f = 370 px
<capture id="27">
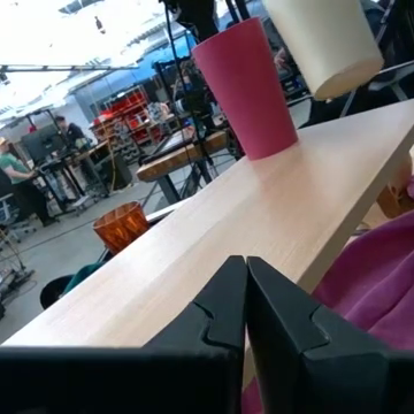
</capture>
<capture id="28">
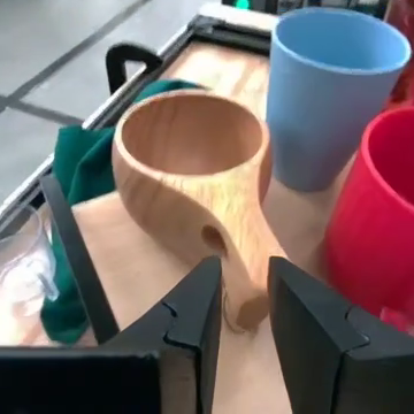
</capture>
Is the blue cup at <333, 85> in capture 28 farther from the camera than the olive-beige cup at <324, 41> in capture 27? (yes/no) no
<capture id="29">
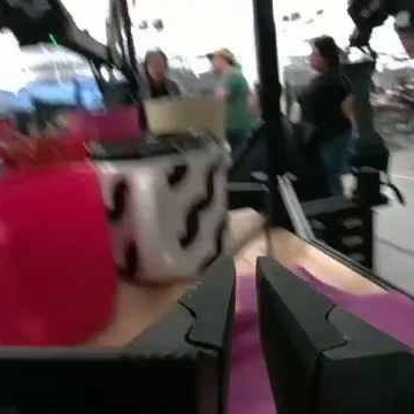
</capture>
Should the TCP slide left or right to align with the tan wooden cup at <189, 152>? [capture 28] left
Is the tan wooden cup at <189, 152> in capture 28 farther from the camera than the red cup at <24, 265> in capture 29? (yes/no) yes
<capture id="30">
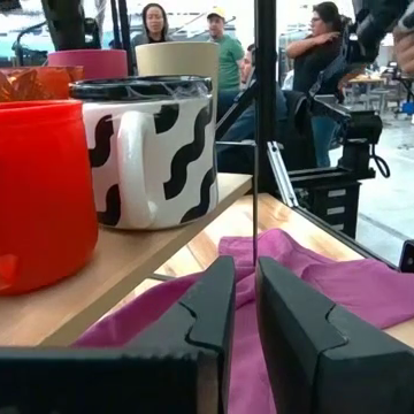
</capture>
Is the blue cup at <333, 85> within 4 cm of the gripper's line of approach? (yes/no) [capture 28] no
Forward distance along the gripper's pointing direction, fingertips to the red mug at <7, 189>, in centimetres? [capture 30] 5.5 cm
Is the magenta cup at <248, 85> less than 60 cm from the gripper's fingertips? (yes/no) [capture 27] yes
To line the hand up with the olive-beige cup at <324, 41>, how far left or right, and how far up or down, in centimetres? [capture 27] right 7.6 cm and up 8.1 cm
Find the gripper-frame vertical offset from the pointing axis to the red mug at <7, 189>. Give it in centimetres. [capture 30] up 1.0 cm
